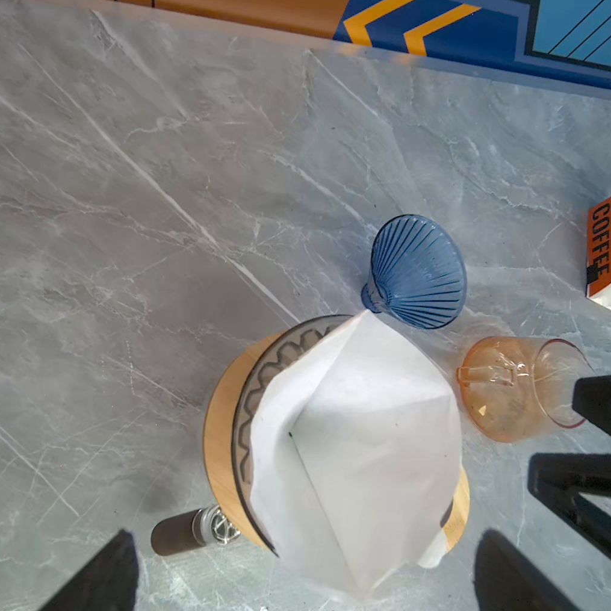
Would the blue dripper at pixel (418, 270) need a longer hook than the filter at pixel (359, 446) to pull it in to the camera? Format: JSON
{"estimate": "yes"}
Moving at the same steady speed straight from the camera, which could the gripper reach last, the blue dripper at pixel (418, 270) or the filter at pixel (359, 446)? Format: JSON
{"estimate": "the blue dripper"}
